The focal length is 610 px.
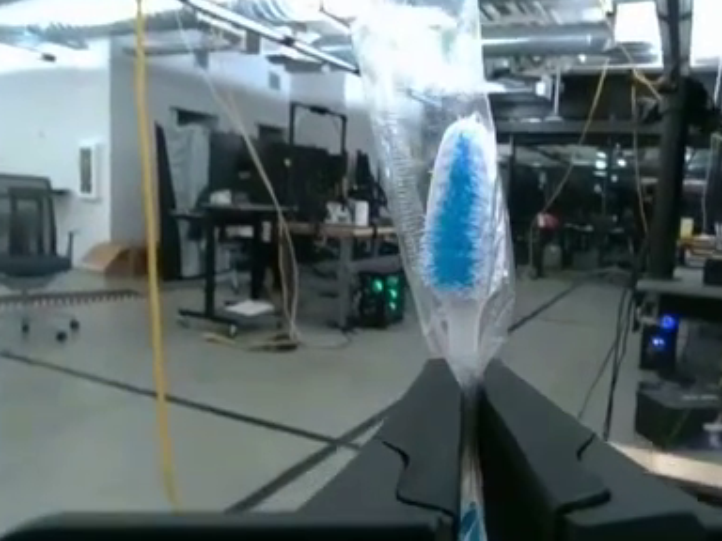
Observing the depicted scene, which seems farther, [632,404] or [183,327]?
[183,327]

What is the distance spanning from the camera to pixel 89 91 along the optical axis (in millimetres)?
5493

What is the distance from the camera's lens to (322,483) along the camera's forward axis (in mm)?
2309

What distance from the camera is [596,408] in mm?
3112

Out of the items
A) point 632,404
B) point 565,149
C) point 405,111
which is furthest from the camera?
point 565,149

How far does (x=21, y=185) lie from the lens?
4.089m

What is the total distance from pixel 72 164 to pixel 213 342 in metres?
2.570

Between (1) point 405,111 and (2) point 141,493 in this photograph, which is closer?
(1) point 405,111

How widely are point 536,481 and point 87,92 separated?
614.7cm

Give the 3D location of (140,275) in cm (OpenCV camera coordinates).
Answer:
(-194.8, 4.3, 553.8)

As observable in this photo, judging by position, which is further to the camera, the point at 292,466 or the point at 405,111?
the point at 292,466

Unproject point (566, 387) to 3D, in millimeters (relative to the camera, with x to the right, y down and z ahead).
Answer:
(1179, 672, 3401)

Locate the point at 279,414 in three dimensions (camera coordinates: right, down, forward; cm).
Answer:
(-38.6, 68.9, 294.3)

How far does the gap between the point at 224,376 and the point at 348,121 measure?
2925 millimetres

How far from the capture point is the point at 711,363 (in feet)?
11.029

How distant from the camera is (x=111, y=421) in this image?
2.770 m

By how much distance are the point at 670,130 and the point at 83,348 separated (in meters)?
3.652

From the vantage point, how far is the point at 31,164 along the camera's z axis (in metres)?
5.503

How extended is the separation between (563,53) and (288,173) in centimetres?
266.5

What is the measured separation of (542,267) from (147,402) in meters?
3.802

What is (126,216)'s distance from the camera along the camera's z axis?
5.640 metres

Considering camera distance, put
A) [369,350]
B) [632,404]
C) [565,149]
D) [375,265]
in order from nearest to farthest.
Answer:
[632,404]
[369,350]
[375,265]
[565,149]

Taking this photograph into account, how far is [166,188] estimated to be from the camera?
16.811 ft
